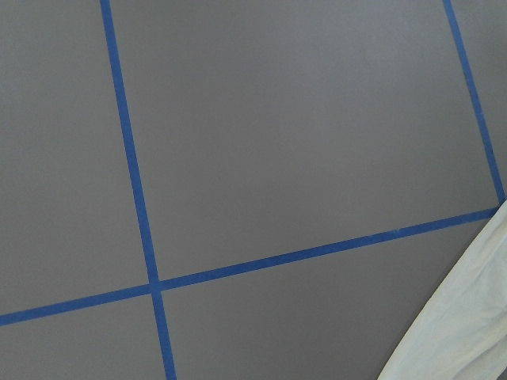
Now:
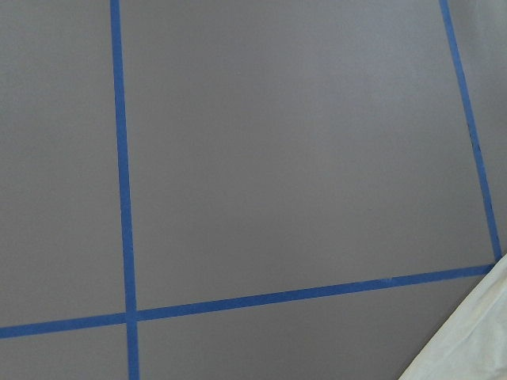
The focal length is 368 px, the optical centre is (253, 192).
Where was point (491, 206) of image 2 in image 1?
[492, 151]
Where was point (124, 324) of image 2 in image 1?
[149, 295]
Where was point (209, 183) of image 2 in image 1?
[215, 154]
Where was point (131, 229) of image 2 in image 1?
[145, 206]
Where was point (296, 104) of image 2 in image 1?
[292, 68]
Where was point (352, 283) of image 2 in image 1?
[362, 237]
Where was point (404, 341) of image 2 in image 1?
[416, 287]
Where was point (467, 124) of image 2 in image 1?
[463, 73]
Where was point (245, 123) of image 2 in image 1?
[245, 93]
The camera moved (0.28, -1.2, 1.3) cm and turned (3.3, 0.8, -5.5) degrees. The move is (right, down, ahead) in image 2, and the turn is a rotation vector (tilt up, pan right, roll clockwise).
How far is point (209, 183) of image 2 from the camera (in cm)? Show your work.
In image 1: (215, 154)
Lens distortion: small
Without the rotation = (215, 154) rotated by (-3.3, -0.8, 5.5) degrees = (213, 172)
Shift in y = 172 − 183 = -11 px
Pixels from centre = 172 − 192 = -20 px
Depth = (focal length × move down − pixels from centre × move ahead) / shift = (368 × (-1.2) − (-20) × 1.3) / (-11) = (-441.6 − (-26)) / (-11) = -415.6 / (-11) = 37.8 cm
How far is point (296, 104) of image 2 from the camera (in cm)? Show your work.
In image 1: (292, 68)
Lens distortion: small
Without the rotation = (292, 68) rotated by (-3.3, -0.8, 5.5) degrees = (297, 95)
Shift in y = 95 − 104 = -9 px, too small to triangulate
Estimated depth ≈ 41.4 cm
